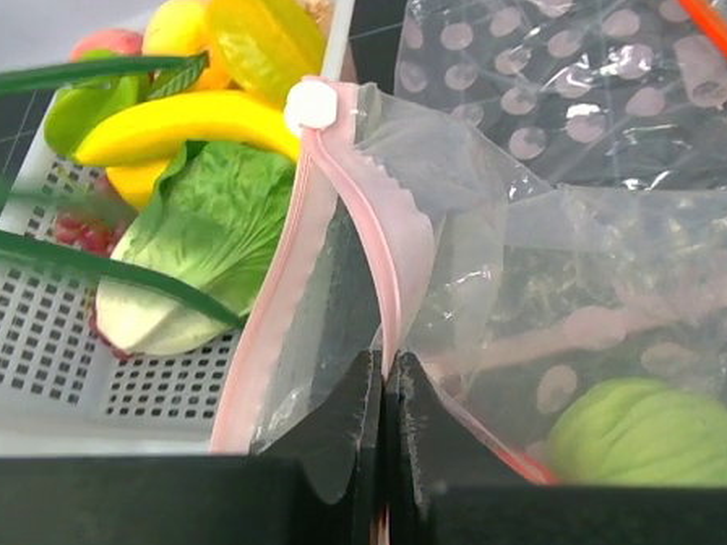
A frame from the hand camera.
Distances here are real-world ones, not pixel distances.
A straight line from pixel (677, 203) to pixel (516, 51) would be eighteen centimetres long.
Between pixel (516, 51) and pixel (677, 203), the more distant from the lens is pixel (516, 51).
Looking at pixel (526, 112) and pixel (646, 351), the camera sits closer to pixel (646, 351).
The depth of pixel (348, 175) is seventeen centimetres.
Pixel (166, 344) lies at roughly forty-four centimetres from the camera.
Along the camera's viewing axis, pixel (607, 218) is thirty-eight centimetres out.
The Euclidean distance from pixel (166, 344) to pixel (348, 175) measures thirty-two centimetres.
